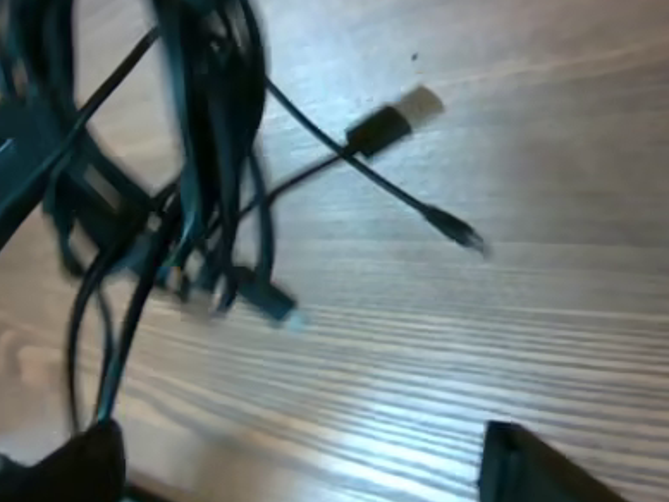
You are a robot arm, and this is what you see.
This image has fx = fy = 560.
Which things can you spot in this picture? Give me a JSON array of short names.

["bundle of dark cables", "cable connectors", "wood-grain surface", "dark gripper tips"]

Estimate how far from the lens the USB plug @ [413, 109] is. [inches]

Approx. 13.0 inches

Is the gap between the camera and the point at [573, 446] smaller than 30 inches? Yes or no?

Yes

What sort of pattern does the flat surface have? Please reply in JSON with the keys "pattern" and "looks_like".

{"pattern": "streaky lines and grain", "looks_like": "wood"}

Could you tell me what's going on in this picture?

A blurry tangle of dark cables, with a few connector ends sticking out, is seen against a wood-grain surface, with dark gripper tips at the bottom edge.

Checking: how far is the USB plug @ [413, 109] from the point at [503, 9] (inches)?

Approx. 2.8 inches

